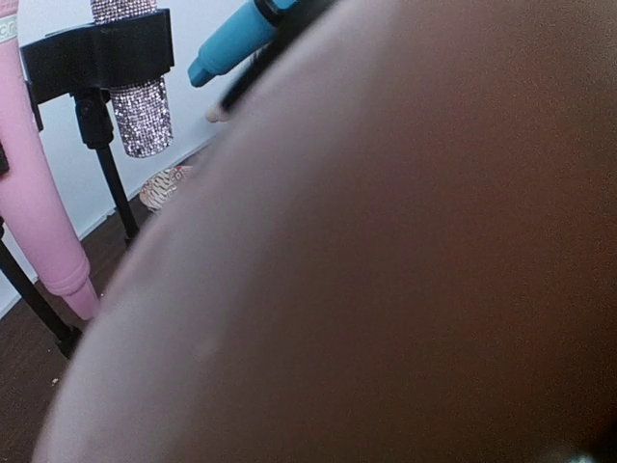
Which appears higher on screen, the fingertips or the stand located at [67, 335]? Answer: the stand located at [67, 335]
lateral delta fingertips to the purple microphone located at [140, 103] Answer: 4.3in to the left
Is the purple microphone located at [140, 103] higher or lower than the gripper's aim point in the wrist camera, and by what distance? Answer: 3.7in up
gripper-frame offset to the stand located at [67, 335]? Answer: 7.0in to the left / 1.9in down / 2.7in forward
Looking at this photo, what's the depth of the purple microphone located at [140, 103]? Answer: approx. 6.5in
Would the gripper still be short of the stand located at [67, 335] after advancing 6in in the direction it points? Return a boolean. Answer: false
